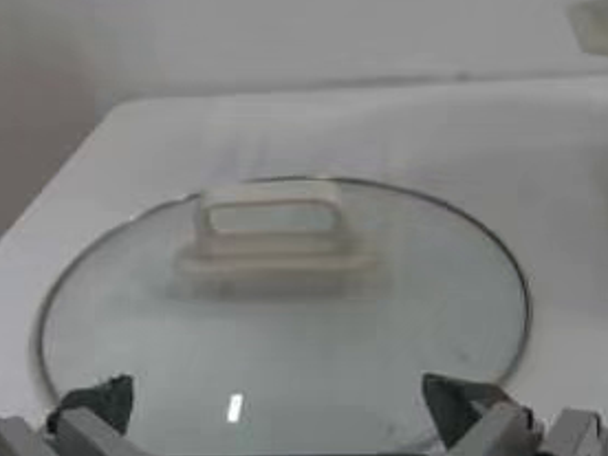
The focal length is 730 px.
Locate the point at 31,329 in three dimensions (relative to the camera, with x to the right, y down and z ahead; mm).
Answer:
(-164, 61, 423)

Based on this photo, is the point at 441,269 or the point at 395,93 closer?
the point at 441,269

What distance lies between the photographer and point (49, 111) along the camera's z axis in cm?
79.1

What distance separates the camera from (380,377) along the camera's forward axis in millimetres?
367

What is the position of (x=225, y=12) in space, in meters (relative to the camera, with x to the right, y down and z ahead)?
(-0.080, -0.217, 0.722)

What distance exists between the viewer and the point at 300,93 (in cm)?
73.4

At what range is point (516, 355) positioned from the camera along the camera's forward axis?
0.376 metres

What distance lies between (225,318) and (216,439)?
0.092m

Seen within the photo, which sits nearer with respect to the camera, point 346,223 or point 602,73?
point 346,223

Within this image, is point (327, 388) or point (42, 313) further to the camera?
point (42, 313)

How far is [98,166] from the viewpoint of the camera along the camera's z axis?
62.6cm

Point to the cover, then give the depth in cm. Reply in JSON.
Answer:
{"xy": [285, 311], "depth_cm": 41.8}

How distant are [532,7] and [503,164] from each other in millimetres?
212

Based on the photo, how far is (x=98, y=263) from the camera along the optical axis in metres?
0.477

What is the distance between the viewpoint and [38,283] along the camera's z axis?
1.531 feet

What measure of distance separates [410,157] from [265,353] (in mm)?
256

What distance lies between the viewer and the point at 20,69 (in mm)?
769

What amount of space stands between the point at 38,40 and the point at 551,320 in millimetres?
600
